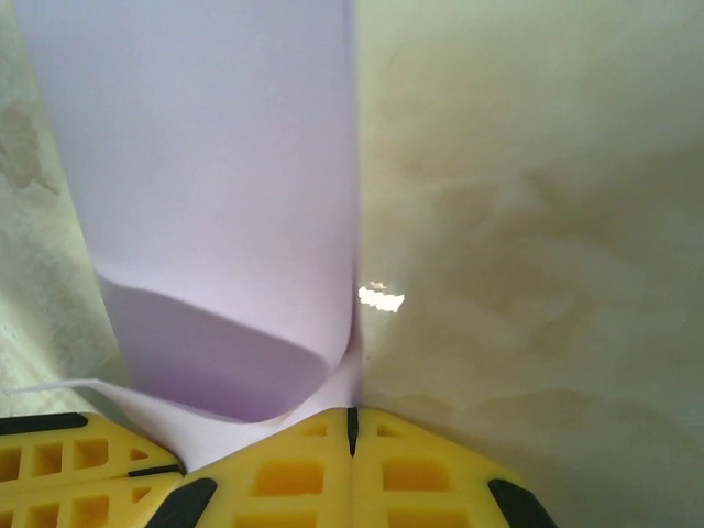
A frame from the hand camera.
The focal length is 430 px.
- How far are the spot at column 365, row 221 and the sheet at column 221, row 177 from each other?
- 3.6 centimeters
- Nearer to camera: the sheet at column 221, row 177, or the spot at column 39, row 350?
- the sheet at column 221, row 177
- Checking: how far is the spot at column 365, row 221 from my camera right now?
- 7.5 centimeters
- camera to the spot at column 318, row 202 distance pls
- 7.9 centimeters
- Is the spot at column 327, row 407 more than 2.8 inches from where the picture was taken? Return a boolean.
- true
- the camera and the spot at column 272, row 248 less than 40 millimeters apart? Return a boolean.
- false
